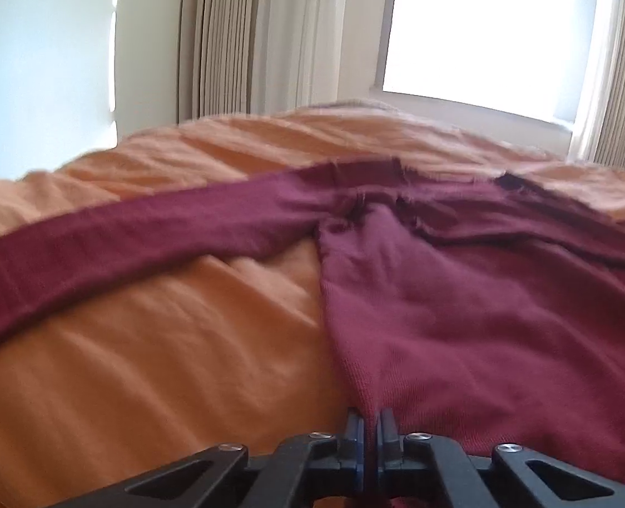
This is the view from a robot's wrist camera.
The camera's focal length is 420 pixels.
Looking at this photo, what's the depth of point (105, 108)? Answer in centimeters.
191.4 centimeters
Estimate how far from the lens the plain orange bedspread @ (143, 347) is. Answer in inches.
8.0 inches
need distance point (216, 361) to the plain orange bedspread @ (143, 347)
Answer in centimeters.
4.1 centimeters
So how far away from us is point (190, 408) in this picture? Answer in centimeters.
18.0 centimeters
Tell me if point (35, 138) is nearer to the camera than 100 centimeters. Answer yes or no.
no
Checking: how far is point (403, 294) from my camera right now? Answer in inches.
11.2 inches
